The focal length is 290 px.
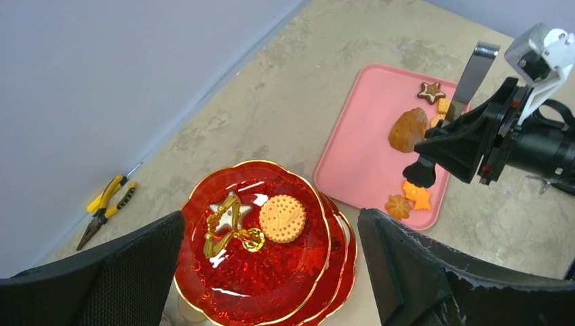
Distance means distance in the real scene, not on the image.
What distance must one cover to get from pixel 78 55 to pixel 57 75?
44mm

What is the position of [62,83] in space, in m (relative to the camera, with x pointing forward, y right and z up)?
(0.447, -0.357, 0.128)

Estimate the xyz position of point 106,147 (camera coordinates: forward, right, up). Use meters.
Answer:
(0.563, -0.362, 0.036)

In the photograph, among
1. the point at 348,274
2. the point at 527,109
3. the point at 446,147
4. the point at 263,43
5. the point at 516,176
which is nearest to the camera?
the point at 527,109

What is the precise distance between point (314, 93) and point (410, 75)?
201mm

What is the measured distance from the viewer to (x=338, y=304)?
42.8cm

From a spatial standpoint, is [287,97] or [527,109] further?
[287,97]

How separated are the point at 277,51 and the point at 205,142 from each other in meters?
0.269

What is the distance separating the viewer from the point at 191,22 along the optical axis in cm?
55.4

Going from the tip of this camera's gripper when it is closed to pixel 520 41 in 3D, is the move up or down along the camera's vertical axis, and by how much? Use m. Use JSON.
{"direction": "up", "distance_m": 0.132}

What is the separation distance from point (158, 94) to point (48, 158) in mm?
218

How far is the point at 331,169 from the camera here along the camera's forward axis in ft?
1.810

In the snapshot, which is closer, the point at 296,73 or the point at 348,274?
the point at 348,274

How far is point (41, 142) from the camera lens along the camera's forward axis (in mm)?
473

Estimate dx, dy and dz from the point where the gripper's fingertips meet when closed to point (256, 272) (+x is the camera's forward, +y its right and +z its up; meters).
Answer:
(0.138, -0.027, -0.080)

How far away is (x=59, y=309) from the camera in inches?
2.68

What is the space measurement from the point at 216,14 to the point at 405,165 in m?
0.474

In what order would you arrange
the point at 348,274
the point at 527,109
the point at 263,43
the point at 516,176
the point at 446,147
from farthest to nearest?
the point at 263,43 > the point at 516,176 > the point at 348,274 > the point at 446,147 > the point at 527,109

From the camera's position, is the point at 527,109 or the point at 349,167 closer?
the point at 527,109

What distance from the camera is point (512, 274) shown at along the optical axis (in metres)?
0.068

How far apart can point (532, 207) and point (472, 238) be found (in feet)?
0.375

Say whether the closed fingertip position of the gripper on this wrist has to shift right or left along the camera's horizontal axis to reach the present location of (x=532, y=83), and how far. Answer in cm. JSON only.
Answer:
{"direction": "right", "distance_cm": 21.9}

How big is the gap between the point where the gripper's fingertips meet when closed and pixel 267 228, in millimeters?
150

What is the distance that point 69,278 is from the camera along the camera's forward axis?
0.071 m

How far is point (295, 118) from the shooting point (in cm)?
60.5

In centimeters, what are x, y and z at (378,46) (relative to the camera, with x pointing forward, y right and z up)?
(64.1, 19.1, 26.3)

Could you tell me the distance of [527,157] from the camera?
0.932ft
